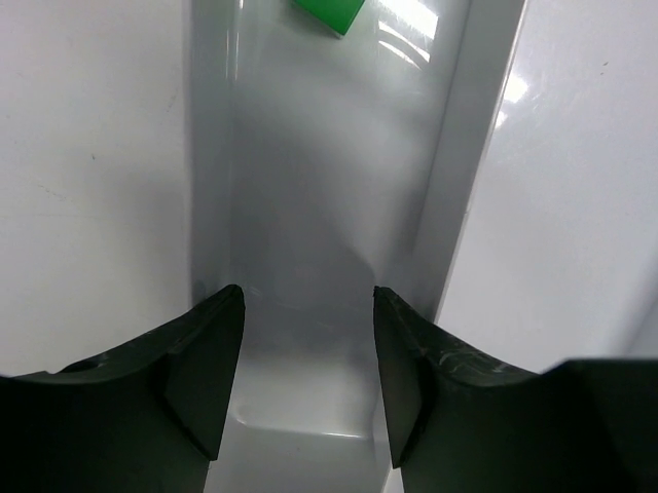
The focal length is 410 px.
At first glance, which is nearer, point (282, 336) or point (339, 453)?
point (282, 336)

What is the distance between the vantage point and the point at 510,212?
0.14 meters

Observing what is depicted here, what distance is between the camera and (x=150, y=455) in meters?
0.07

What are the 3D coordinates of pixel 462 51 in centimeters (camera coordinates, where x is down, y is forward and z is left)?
(-6.1, 12.2, -4.3)

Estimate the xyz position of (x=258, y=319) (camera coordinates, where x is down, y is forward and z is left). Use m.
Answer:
(0.029, 0.170, 0.026)

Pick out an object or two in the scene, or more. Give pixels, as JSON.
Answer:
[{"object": "dark green plastic brick", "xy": [327, 14]}]

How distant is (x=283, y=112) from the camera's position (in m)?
0.13

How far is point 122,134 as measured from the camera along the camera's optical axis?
0.14 metres

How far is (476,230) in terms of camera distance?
0.15 metres

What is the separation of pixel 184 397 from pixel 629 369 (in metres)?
0.08

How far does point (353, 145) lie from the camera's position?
0.449ft

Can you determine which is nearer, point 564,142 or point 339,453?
point 564,142

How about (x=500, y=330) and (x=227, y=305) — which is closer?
(x=227, y=305)

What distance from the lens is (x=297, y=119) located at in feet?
0.44

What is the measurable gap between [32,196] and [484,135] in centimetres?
16.1

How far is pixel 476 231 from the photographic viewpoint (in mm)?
149

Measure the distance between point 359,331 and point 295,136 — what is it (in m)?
0.08

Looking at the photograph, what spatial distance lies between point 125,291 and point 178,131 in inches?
2.83
